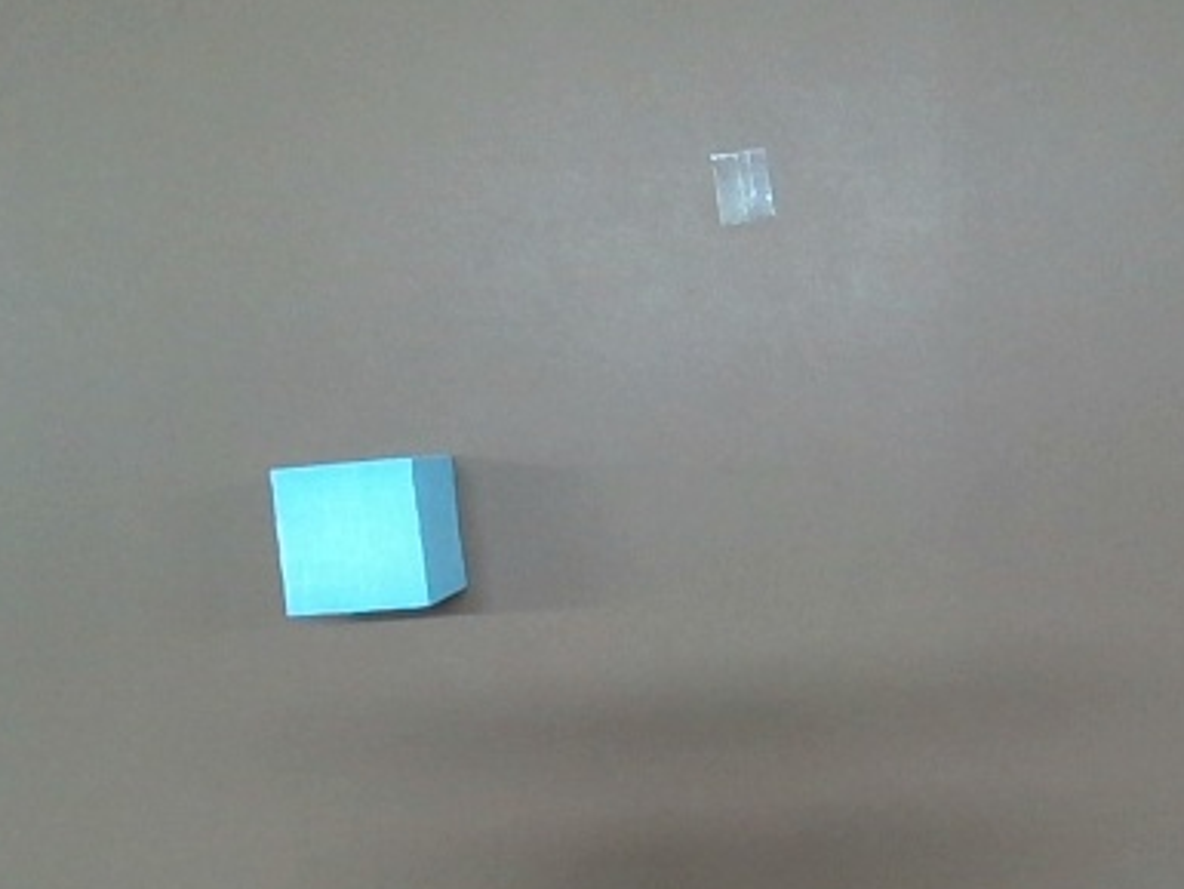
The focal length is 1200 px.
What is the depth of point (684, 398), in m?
0.535
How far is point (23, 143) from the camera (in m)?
0.517
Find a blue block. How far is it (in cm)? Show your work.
Position in the image: (367, 530)
Opposite edges: (281, 545), (455, 527)
Apparent size = sqrt((455 - 281)^2 + (545 - 527)^2) = 175 px
Physical size ≈ 7.2 cm
Depth = focal length * physical size / apparent size = 1200 * 7.2 / 175 = 49.4 cm
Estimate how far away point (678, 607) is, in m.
0.550
